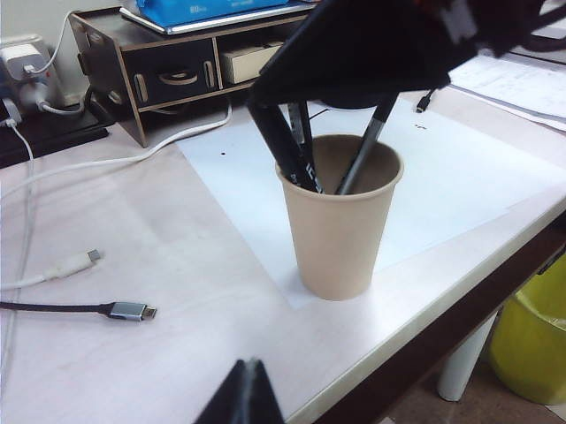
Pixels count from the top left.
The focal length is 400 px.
### Quick one: depth of the cup seen at (340, 229)? Answer in cm. Answer in JSON.
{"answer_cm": 22.5}

### Exercise: find the lateral displacement from the fingertips to the cup seen at (340, 229). Answer in cm. Answer in JSON. Count right as positive.
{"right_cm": 3.6}

### How far forward along the approach axis does the white paper sheet seen at (459, 176) sit relative to the gripper's fingertips? Answer in cm. Answer in JSON.
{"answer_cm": 29.6}

